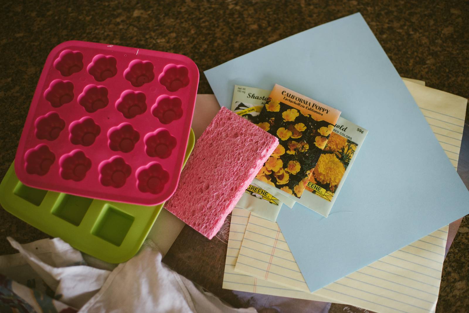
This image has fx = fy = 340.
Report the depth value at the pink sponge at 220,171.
About 15.2in.
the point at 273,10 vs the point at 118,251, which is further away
The point at 273,10.
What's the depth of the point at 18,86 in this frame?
About 17.1in.
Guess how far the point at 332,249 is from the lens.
About 16.0in.
